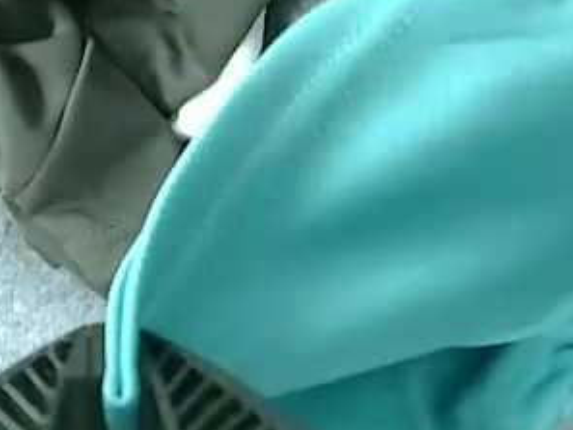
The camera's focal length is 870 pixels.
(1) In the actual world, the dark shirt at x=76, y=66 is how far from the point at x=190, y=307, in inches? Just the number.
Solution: 5.8
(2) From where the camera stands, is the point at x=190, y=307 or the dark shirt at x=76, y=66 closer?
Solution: point at x=190, y=307
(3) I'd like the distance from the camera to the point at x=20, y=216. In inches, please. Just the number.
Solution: 11.7
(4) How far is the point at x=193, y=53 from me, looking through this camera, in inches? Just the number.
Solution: 10.8
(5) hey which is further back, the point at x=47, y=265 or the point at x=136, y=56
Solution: point at x=47, y=265
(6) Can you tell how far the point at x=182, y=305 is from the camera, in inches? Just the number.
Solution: 5.7
